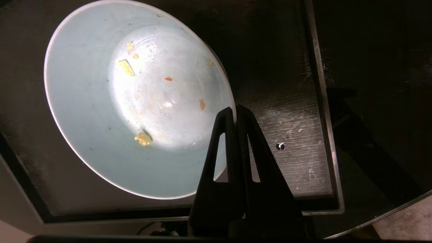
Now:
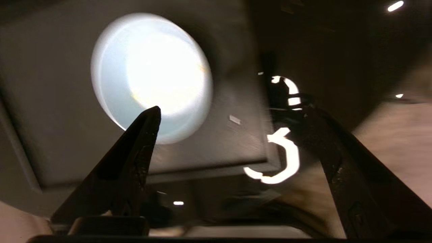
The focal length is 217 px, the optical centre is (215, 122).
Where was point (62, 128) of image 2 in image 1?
[63, 157]
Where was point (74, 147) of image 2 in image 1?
[79, 179]
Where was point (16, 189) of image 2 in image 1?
[28, 219]
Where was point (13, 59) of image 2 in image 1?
out of view
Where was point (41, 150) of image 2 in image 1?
[44, 181]
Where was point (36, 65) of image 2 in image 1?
[21, 83]
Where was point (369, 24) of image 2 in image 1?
out of view
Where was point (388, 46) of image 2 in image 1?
out of view
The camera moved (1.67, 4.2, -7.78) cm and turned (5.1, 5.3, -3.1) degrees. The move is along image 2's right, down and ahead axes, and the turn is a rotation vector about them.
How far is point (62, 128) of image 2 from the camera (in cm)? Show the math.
Same point in image 1: (63, 157)
Lens distortion: small
With the camera's turn undone = (63, 157) rotated by (-5.1, -5.3, 3.1) degrees = (25, 171)
Shift in y = 171 - 128 = 43 px
Pixels from centre = 171 - 122 = 49 px
Depth = (focal length · move down - pixels from centre · move ahead) / shift = (217 · 4.2 - 49 · (-7.78)) / 43 = (911.4 - (-381.22)) / 43 = 1292.62 / 43 = 30.1 cm
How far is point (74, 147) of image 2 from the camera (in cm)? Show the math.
Same point in image 1: (79, 179)
Lens distortion: small
With the camera's turn undone = (79, 179) rotated by (-5.1, -5.3, 3.1) degrees = (41, 196)
Shift in y = 196 - 147 = 49 px
Pixels from centre = 196 - 122 = 74 px
Depth = (focal length · move down - pixels from centre · move ahead) / shift = (217 · 4.2 - 74 · (-7.78)) / 49 = (911.4 - (-575.72)) / 49 = 1487.12 / 49 = 30.3 cm
